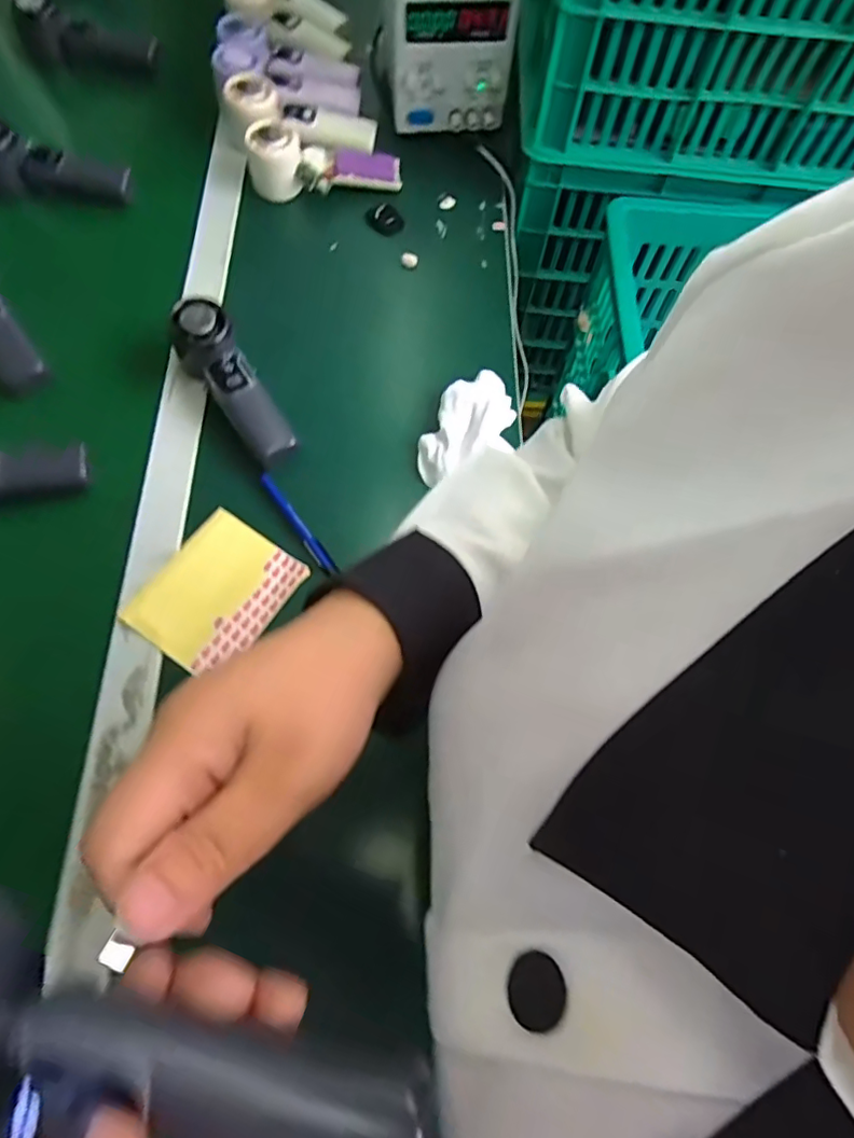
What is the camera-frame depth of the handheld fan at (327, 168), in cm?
65.6
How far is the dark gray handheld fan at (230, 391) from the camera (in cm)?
54.3
